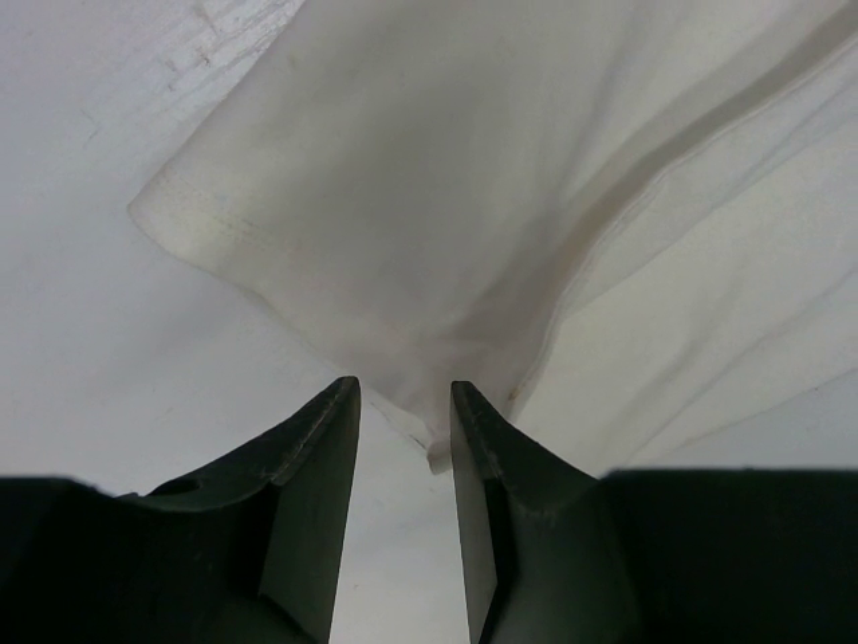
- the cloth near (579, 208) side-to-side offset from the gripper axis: right by 5.5 cm
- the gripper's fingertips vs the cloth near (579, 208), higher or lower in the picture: lower
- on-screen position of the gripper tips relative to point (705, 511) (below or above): above
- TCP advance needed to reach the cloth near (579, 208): 5.4 cm
